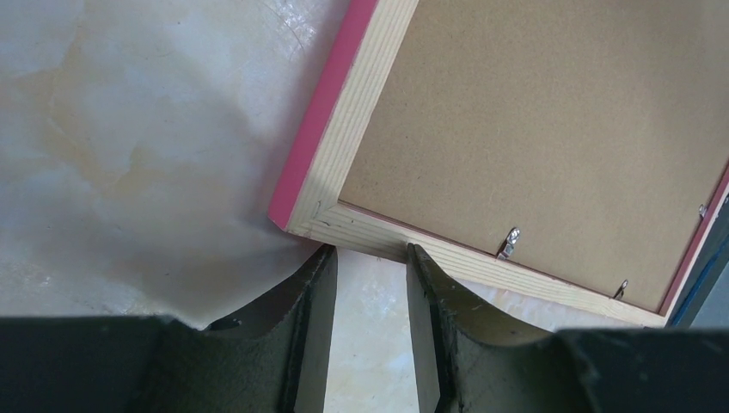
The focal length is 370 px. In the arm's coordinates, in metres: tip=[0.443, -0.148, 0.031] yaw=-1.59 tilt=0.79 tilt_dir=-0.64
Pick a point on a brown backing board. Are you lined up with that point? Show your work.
Brown backing board: at (548, 129)
Where the gripper would land if lowered straight down: (370, 254)
Offset right in the image ≈ 0.109 m
Offset up in the image ≈ 0.047 m
Image right, in the arm's axes = (cos(yaw), sin(yaw)) = (cos(-1.59), sin(-1.59)) = (-0.019, -1.000)
Image up, in the arm's axes = (-sin(yaw), cos(yaw)) = (1.000, -0.019)
Move = offset right · image right + offset up · image up = 0.109 · (-0.019, -1.000) + 0.047 · (1.000, -0.019) = (0.045, -0.110) m
Target = tip + move = (0.443, -0.148) + (0.045, -0.110) = (0.488, -0.258) m
Length of the move = √(0.045² + (-0.110)²) = 0.119 m
Lined up (within 0.02 m)? 0.119 ≥ 0.02, so no
